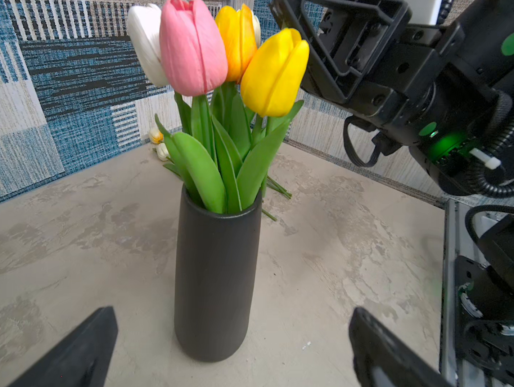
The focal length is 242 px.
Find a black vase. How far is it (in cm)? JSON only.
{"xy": [216, 273], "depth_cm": 20.9}
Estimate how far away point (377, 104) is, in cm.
16.1
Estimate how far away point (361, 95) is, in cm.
16.8
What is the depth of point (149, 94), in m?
0.683
